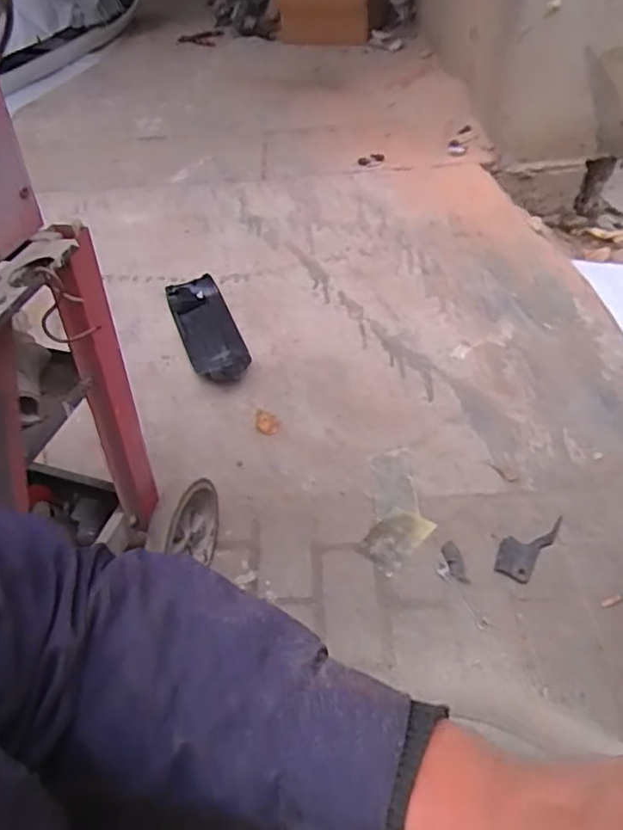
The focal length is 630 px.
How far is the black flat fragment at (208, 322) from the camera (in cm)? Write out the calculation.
Edge pixels: (187, 282), (230, 383)
Physical size: about 24.1 cm
Size in the image = sqrt((230 - 187)^2 + (383 - 282)^2) = 110 px
Distance = focal length * physical size / size in the image = 630 * 24.1 / 110 = 138.0 cm
